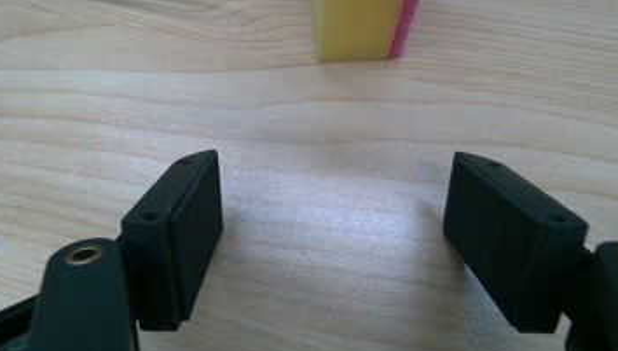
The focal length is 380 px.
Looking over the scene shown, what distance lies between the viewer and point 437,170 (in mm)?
116

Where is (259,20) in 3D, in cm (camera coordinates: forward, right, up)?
(14.4, -1.9, 6.0)

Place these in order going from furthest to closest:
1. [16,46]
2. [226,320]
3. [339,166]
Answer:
[16,46] > [339,166] > [226,320]

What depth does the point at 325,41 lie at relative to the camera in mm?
126

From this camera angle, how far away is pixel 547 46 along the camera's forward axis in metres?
0.141

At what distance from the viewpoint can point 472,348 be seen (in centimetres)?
9.4

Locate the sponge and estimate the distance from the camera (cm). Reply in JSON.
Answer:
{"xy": [362, 4], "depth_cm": 11.4}

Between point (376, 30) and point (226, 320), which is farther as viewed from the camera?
point (376, 30)

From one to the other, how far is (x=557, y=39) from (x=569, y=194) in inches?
2.62

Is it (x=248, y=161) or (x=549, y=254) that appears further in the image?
(x=248, y=161)

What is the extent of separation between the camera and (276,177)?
0.114m

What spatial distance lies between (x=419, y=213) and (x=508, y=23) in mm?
92

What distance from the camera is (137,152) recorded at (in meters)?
0.116

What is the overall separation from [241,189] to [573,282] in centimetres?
8.1

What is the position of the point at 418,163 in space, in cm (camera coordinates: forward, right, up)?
(11.7, 3.3, 0.4)

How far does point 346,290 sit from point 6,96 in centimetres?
12.9

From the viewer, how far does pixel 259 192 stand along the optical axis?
11.1 cm

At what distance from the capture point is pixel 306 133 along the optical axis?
0.397 feet
